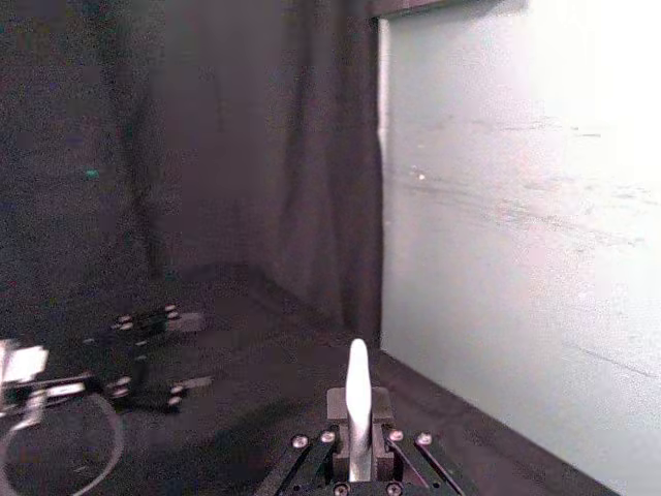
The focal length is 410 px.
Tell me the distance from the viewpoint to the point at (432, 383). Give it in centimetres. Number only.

47.4

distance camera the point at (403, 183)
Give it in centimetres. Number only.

84.6

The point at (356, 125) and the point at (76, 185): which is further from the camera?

point at (356, 125)

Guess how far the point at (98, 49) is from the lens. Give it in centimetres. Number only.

64.2

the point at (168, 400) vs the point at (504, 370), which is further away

point at (504, 370)

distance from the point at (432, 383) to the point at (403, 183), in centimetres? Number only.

47.5

